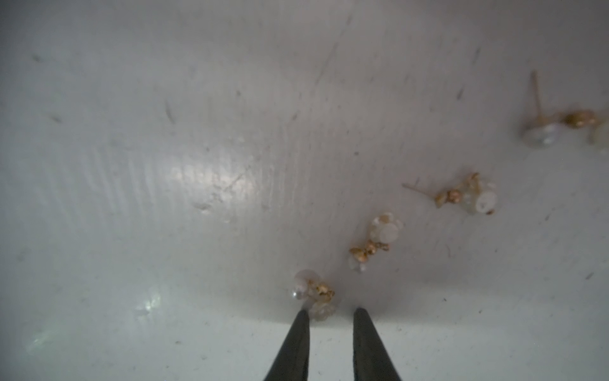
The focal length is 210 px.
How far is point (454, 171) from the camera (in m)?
0.069
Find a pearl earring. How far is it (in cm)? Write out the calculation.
Position in the image: (385, 226)
Edges: (353, 269), (394, 217)
Apparent size = √((394 − 353)² + (269 − 217)²) = 66 px
Real size ≈ 2.5 cm
Distance = focal length × real size ÷ apparent size = 210 × 2.5 ÷ 66 = 8.0 cm
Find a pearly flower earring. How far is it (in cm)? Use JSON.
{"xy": [309, 289], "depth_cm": 8.6}
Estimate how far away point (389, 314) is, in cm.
9.5
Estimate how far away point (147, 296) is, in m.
0.084
